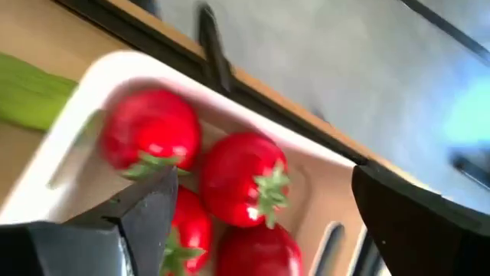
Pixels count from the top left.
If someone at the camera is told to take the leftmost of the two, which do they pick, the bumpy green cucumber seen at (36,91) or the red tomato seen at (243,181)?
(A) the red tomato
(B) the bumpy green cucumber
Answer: B
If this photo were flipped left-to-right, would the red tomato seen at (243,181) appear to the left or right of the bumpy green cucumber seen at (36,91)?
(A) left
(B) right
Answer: A
